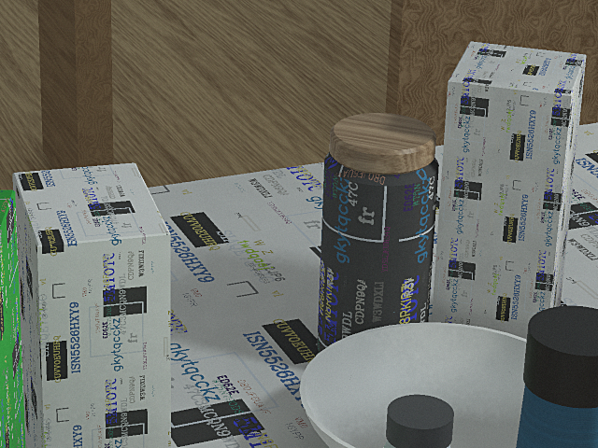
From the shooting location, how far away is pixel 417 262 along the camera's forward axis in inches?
41.50

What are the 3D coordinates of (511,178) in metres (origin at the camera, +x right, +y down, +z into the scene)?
(0.122, -0.026, 1.031)

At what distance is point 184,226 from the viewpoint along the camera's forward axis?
127.0 cm

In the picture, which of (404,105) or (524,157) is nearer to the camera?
(524,157)

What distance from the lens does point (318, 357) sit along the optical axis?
1023mm

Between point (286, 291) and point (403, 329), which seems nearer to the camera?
point (403, 329)

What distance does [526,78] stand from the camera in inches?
40.23

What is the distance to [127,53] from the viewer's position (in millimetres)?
3767

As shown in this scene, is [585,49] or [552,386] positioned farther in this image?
[585,49]

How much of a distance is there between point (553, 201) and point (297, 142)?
233.7cm

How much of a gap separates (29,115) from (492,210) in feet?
8.160

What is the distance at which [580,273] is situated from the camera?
122.2 cm

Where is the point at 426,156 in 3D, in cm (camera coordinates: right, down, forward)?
(7.3, -3.9, 103.2)

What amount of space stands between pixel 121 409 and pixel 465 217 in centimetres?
25.2

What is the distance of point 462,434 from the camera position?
1022 millimetres

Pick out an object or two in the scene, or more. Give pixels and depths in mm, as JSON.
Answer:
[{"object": "box", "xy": [506, 185], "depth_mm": 1033}]

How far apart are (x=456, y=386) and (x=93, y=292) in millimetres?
268

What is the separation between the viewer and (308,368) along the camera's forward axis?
1012 mm
